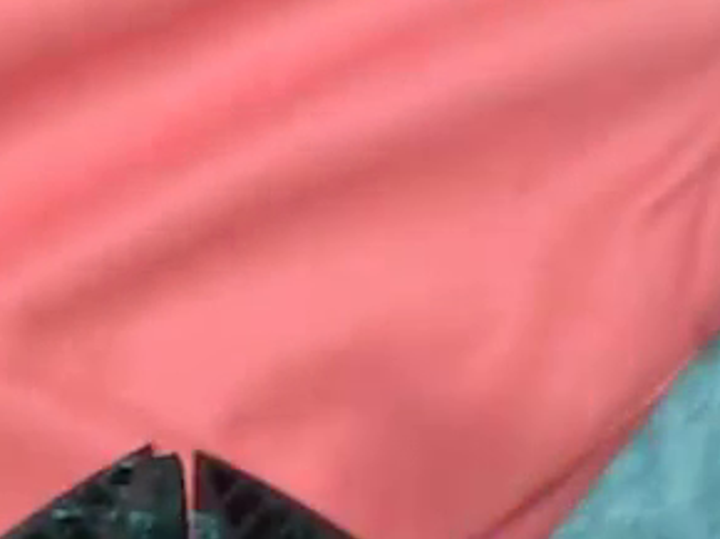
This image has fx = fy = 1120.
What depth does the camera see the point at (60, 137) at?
16.9 cm

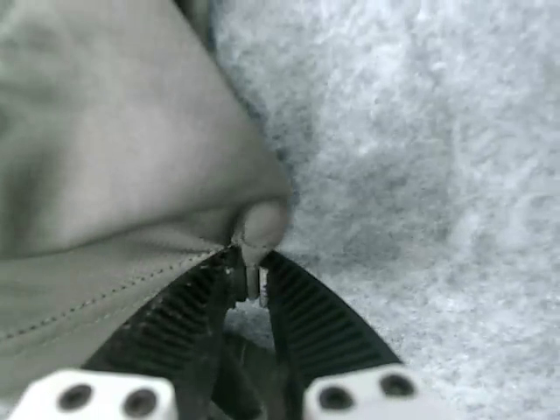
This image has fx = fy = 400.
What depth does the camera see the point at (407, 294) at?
12.6 cm

